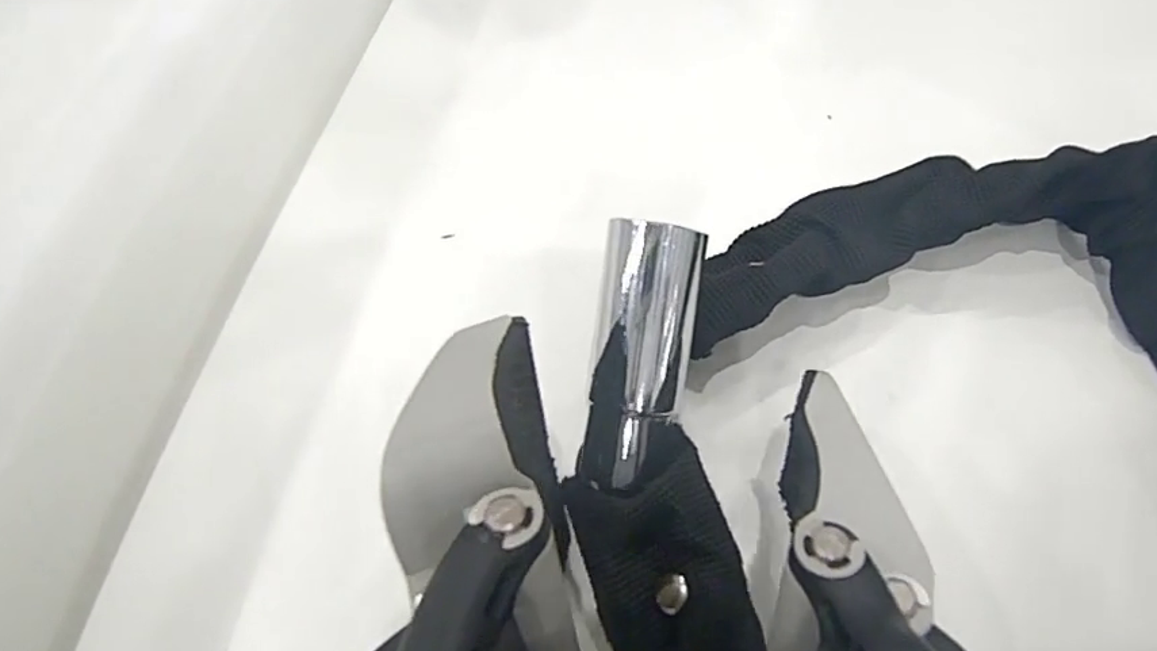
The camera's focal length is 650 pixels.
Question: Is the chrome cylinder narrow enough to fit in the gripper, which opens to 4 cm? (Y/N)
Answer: Y

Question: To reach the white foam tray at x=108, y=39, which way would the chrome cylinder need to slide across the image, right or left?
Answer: Left

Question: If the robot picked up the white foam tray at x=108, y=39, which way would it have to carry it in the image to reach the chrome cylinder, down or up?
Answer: Down

